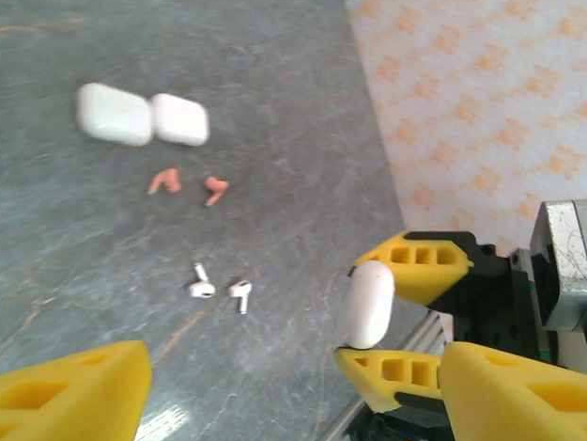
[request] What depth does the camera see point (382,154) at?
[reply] 74.4 centimetres
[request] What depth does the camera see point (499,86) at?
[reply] 67.5 centimetres
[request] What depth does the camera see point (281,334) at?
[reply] 41.6 centimetres
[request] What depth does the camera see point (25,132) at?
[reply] 25.8 centimetres
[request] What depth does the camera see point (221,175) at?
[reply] 39.5 centimetres
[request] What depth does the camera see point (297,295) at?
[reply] 45.2 centimetres
